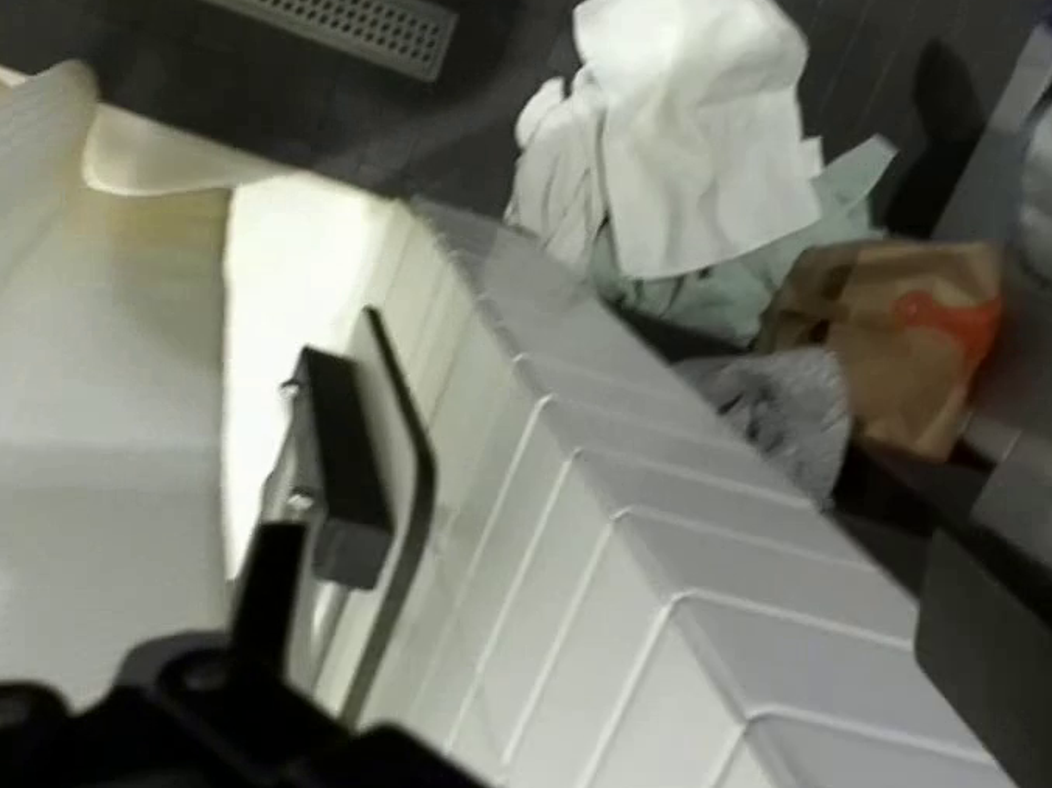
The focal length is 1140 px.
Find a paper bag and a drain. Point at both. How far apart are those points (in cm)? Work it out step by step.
Paper bag: pixel (889, 299), depth ≈ 108.2 cm
Drain: pixel (372, 19), depth ≈ 117.8 cm
Difference across the image ≈ 58.0 cm
Depth difference = 117.8 - 108.2 = 9.6 cm
Straight-line distance = sqrt(difference across the image^2 + depth difference^2) = sqrt(58.0^2 + 9.6^2) = 58.8 cm
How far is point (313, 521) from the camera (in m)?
0.596
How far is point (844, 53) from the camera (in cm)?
127.0
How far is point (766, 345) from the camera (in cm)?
121.9
